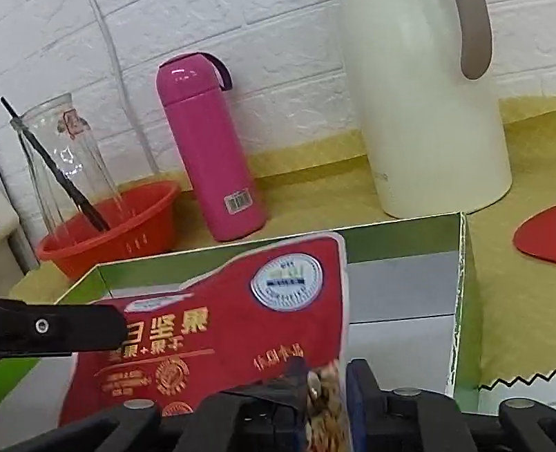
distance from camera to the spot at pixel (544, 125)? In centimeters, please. approximately 45.8 centimeters
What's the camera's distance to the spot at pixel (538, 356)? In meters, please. approximately 0.239 meters
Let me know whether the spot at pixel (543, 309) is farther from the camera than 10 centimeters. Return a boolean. true
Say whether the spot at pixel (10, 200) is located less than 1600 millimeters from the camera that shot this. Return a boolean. true
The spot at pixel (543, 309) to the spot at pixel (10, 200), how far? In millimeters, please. approximately 770 millimeters
